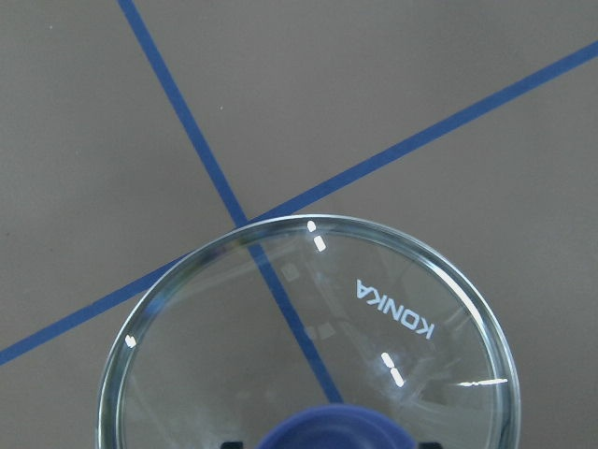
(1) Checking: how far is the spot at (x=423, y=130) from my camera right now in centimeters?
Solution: approximately 31.7 centimetres
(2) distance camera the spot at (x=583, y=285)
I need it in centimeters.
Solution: approximately 31.8 centimetres
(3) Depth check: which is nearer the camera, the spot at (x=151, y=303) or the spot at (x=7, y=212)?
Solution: the spot at (x=151, y=303)
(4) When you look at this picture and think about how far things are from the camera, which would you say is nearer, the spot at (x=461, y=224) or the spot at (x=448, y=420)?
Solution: the spot at (x=448, y=420)
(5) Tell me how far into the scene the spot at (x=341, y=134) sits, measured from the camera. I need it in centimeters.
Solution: approximately 31.9 centimetres
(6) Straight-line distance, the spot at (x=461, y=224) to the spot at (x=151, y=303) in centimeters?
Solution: approximately 22.3 centimetres
